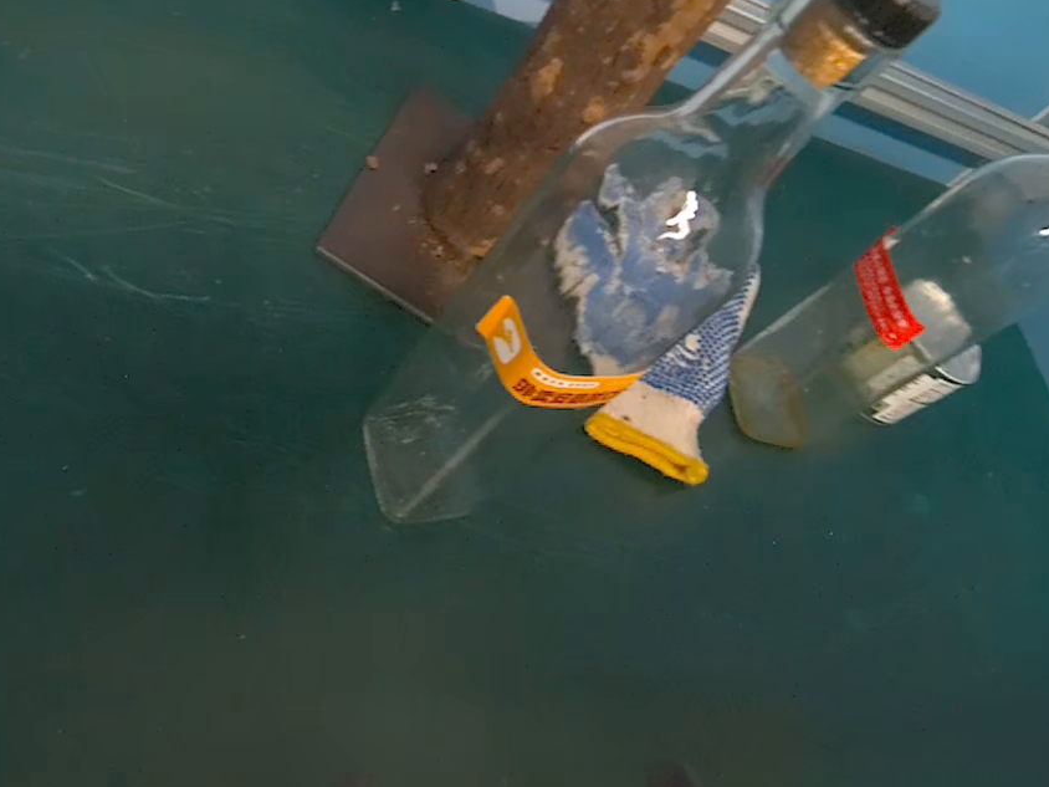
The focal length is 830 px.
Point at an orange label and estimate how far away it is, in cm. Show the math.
Pixel: (562, 392)
Endpoints: (478, 326), (603, 403)
Apparent size = √((603 − 478)² + (403 − 326)²) = 147 px
True size ≈ 4.8 cm
Depth = focal length × true size ÷ apparent size = 830 × 4.8 ÷ 147 = 27.1 cm
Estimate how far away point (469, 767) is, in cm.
32.4
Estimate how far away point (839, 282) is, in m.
0.437
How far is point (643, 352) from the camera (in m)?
0.258
